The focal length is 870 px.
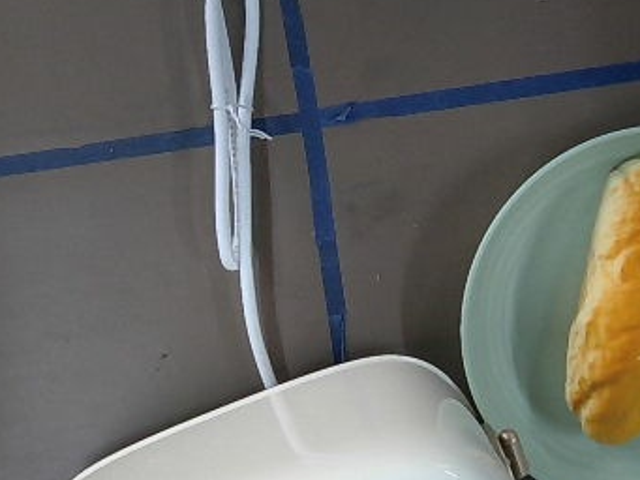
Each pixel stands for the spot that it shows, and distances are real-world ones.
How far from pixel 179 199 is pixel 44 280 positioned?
83 mm

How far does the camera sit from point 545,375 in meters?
0.455

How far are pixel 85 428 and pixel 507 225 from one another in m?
0.246

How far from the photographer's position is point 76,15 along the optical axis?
44.5cm

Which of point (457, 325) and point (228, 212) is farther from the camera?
point (457, 325)

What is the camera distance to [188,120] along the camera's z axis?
0.449 m

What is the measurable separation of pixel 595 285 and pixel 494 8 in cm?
14.9

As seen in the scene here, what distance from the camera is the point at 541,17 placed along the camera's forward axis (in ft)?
1.455

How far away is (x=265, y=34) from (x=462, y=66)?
0.101 meters

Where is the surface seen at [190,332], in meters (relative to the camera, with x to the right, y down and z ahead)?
(-0.068, 0.049, 0.458)

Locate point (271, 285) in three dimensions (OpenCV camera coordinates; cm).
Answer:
(-2.6, 2.4, 45.5)

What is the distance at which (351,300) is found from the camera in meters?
0.456

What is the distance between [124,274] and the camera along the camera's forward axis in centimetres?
45.6

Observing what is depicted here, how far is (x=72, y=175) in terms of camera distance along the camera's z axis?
45.2 cm

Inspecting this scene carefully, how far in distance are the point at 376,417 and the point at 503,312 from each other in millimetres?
123

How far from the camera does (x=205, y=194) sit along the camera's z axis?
0.452 meters

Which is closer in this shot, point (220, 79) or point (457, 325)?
point (220, 79)

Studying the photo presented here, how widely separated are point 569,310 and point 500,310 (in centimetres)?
3.9

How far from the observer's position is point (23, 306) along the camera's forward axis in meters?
0.458

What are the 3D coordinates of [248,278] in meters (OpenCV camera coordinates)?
(-0.036, 0.019, 0.435)
